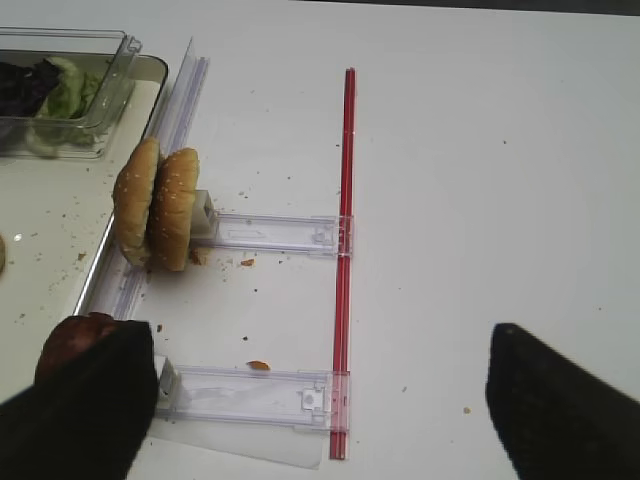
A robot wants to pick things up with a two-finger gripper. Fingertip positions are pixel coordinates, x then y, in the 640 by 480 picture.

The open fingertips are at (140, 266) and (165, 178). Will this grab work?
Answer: No

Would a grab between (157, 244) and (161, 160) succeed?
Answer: No

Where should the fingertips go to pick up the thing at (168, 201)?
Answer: [[102, 203], [215, 195]]

